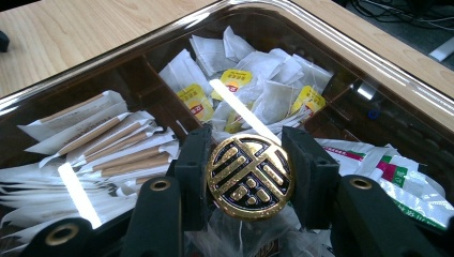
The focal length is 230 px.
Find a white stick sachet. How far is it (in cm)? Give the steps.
Position in the image: (53, 124)
Endpoints: (69, 108), (75, 124)
Size in pixels = sqrt((75 - 69)^2 + (124 - 108)^2) = 17 px
True size: about 1.2 cm
Depth = focal length * true size / size in pixels = 230 * 1.2 / 17 = 16.2 cm
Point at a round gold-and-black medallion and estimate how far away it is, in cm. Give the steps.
Position in the image: (250, 174)
Endpoints: (236, 136), (263, 219)
Size in pixels = sqrt((263 - 236)^2 + (219 - 136)^2) = 87 px
True size: about 3.1 cm
Depth = focal length * true size / size in pixels = 230 * 3.1 / 87 = 8.2 cm
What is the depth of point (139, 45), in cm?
19.0
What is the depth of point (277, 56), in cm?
19.8
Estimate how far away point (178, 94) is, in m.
0.20
